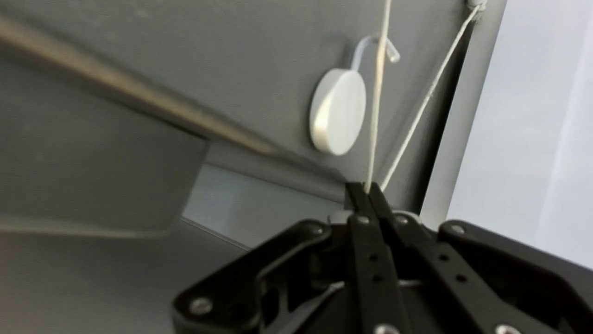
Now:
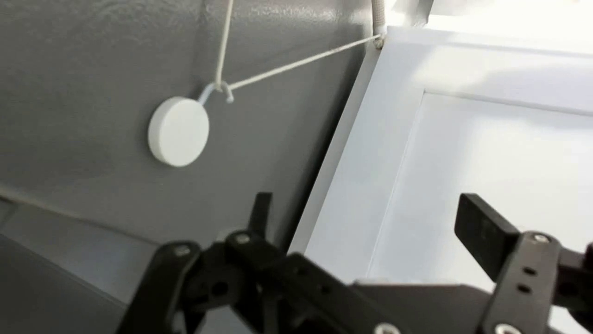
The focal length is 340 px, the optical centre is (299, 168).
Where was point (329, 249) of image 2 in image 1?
[486, 175]
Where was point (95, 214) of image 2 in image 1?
[287, 147]
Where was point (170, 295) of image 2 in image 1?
on the gripper
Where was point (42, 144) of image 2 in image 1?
[242, 60]
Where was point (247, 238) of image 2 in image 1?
on the gripper
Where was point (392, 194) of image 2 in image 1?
[570, 102]
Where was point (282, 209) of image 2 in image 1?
[423, 135]
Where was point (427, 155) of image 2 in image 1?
out of view
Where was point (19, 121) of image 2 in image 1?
[220, 29]
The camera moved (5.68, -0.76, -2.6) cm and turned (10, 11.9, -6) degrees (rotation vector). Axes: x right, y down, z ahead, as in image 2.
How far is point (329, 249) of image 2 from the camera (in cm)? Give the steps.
Match in image 1: (486, 175)
Lens distortion: small
With the camera's turn undone = (486, 175) rotated by (-10, -11.9, 6) degrees = (401, 247)
Disparity in x = 401 - 329 = 72 px
Pixels from centre = 401 - 299 = 102 px
Depth = (focal length * move right - pixels from centre * move ahead) / disparity = (340 * 5.68 - 102 * (-2.6)) / 72 = (1931.2 - (-265.2)) / 72 = 2196.4 / 72 = 30.5 cm
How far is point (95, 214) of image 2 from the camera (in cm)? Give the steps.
Match in image 1: (287, 147)
Lens distortion: small
With the camera's turn undone = (287, 147) rotated by (-10, -11.9, 6) degrees = (214, 202)
Disparity in x = 214 - 95 = 119 px
Pixels from centre = 214 - 299 = -85 px
Depth = (focal length * move right - pixels from centre * move ahead) / disparity = (340 * 5.68 - (-85) * (-2.6)) / 119 = (1931.2 - 221) / 119 = 1710.2 / 119 = 14.4 cm
